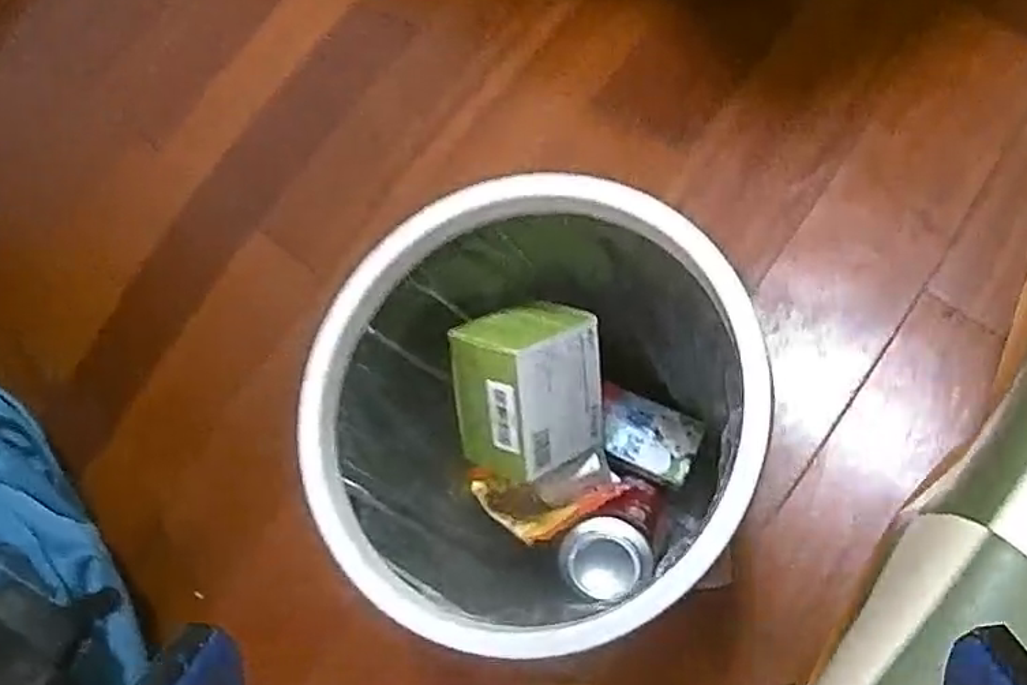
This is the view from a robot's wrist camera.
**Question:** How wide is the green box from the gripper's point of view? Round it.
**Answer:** Looks like 9cm.

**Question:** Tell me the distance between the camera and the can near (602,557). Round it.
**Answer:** That's 54cm.

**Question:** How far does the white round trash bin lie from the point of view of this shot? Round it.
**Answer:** 48cm or so.

